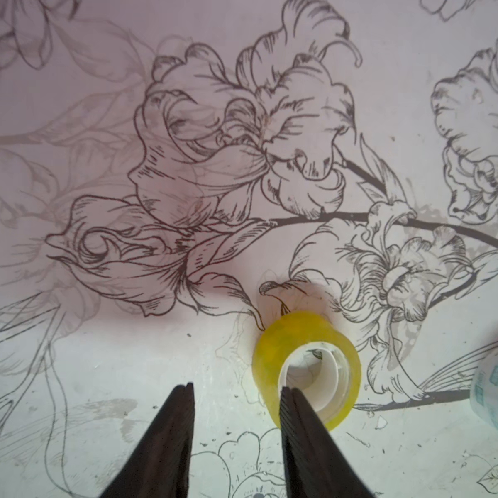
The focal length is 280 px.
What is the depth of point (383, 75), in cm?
12.3
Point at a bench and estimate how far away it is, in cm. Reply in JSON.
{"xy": [26, 379], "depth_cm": 11.1}
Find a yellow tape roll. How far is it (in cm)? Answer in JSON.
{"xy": [306, 334], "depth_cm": 11.9}
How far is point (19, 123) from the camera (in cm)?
9.7
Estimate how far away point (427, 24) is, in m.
0.12
